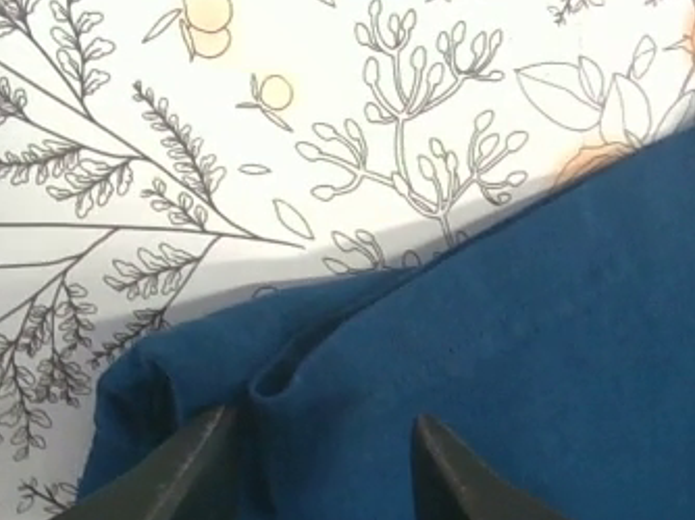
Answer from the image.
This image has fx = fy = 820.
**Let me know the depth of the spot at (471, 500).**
approximately 0.10 m

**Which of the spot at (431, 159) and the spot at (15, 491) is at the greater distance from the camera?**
the spot at (431, 159)

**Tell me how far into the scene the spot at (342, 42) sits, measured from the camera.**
approximately 0.17 m

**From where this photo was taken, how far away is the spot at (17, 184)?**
approximately 0.15 m

